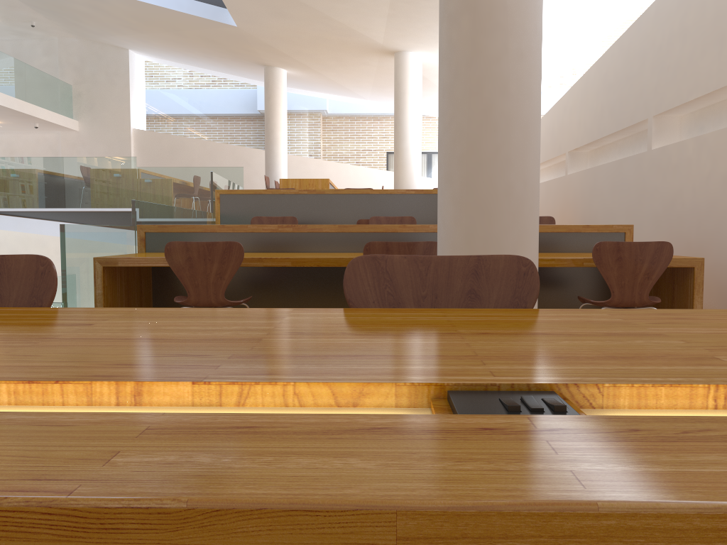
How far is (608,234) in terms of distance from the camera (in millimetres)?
4019

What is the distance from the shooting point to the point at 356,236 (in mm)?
4055

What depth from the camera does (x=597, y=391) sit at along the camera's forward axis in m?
0.53

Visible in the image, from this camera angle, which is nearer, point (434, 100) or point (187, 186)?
point (187, 186)

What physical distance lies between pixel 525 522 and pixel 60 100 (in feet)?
48.8

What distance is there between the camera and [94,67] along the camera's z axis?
13642mm

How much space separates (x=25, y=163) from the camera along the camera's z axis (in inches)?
372

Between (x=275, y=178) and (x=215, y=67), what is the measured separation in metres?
3.35

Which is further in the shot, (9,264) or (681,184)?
(681,184)

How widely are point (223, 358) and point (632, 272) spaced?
283 cm

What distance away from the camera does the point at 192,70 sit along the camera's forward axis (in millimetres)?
13959

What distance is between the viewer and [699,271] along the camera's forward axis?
3.25m

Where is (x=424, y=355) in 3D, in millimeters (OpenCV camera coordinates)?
(64, 86, 653)

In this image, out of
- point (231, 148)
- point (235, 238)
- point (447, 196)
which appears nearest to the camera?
point (447, 196)

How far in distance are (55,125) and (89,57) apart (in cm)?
181

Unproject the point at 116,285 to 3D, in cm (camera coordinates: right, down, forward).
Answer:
(-137, 7, 350)

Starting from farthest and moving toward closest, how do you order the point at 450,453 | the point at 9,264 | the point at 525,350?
the point at 9,264 > the point at 525,350 > the point at 450,453

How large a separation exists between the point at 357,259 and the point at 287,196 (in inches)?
225

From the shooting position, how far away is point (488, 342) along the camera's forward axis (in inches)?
28.7

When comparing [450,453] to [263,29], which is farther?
[263,29]

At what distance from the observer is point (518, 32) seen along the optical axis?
246cm

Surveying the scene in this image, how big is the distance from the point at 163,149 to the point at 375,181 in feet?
15.4

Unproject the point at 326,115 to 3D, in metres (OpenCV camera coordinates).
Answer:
(-0.83, -3.49, 13.96)
